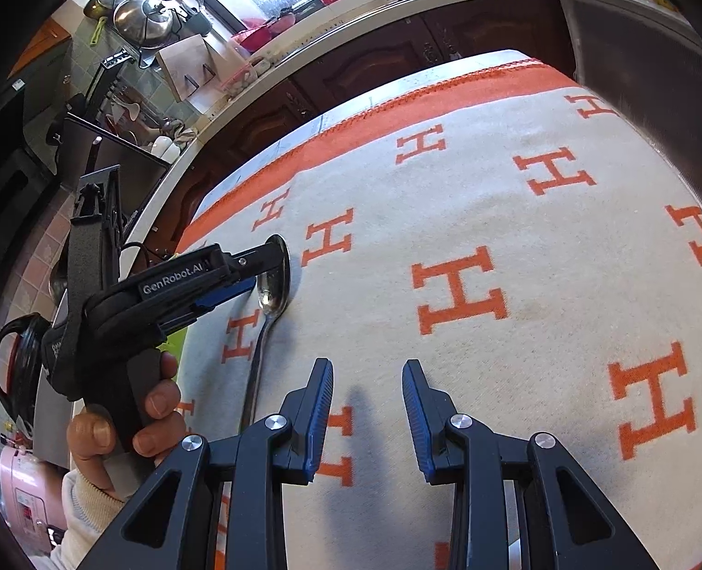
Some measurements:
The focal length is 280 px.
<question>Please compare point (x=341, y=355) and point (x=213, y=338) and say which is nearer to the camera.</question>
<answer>Point (x=341, y=355).</answer>
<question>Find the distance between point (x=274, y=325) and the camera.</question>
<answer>~20.2 cm.</answer>
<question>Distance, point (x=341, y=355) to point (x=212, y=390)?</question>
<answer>~13.5 cm.</answer>
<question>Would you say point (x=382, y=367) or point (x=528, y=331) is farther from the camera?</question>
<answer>Point (x=382, y=367).</answer>
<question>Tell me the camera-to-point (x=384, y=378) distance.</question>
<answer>~13.9 cm.</answer>
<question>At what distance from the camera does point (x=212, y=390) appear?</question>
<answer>~21.1 cm.</answer>
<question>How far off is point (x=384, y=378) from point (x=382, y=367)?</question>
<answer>~0.6 cm.</answer>
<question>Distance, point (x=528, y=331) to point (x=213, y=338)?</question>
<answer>~25.4 cm.</answer>
